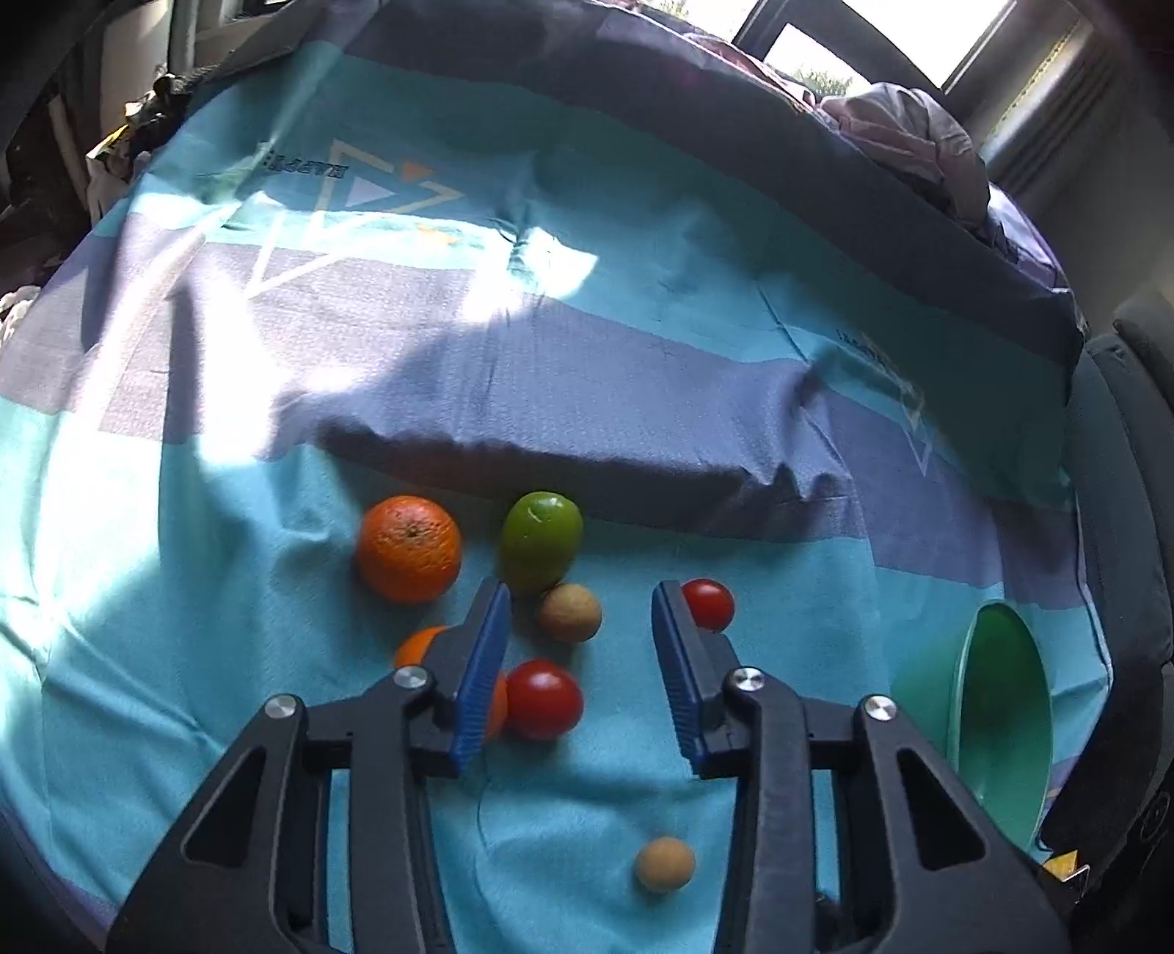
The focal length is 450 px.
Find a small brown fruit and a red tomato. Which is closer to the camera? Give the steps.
Small brown fruit: pixel (571, 613), depth ≈ 17.3 cm
Red tomato: pixel (545, 699), depth ≈ 14.9 cm
Comparison: 14.9 < 17.3
Closer to the camera: red tomato
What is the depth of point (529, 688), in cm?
15.0
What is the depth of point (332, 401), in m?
0.169
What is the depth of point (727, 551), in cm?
23.1
